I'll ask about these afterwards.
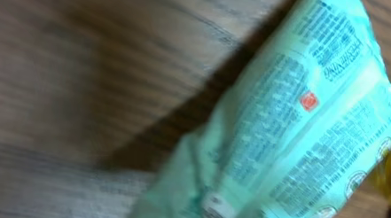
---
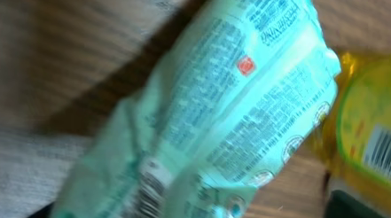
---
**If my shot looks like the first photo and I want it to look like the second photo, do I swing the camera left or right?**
Right

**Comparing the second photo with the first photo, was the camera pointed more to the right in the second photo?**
Yes

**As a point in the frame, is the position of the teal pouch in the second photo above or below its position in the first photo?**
Above

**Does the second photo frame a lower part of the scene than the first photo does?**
Yes

